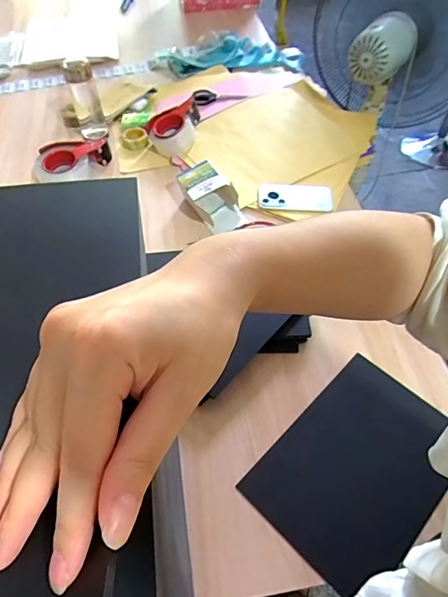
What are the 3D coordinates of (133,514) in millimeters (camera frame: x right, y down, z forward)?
(-32, 76, 149)

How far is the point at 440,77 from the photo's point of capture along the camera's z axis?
45.03 inches

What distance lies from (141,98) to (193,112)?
0.863ft

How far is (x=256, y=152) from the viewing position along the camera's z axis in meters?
1.030

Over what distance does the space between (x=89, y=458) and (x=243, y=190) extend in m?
0.844

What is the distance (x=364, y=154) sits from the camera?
3.501ft

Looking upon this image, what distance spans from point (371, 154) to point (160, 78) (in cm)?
75.5

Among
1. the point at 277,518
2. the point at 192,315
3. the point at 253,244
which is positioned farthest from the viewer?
the point at 277,518

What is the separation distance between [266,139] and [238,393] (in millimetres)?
684

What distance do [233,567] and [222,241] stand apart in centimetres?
48.4

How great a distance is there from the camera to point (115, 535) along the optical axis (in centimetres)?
14.4

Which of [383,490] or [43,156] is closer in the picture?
[383,490]

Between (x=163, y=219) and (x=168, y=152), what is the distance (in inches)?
9.56

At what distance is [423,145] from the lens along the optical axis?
2.337m

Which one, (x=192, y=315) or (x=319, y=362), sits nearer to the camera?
(x=192, y=315)

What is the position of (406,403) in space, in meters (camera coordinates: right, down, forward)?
(0.284, 0.163, 0.654)

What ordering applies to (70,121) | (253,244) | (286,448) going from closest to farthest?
(253,244) → (286,448) → (70,121)

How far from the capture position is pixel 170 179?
39.82 inches

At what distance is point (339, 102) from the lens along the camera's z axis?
47.32 inches

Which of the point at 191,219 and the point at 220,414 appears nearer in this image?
the point at 220,414

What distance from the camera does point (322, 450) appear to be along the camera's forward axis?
62.7 centimetres

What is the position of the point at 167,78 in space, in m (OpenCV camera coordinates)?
(-0.185, -0.718, 1.378)

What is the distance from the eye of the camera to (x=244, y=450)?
0.623 m
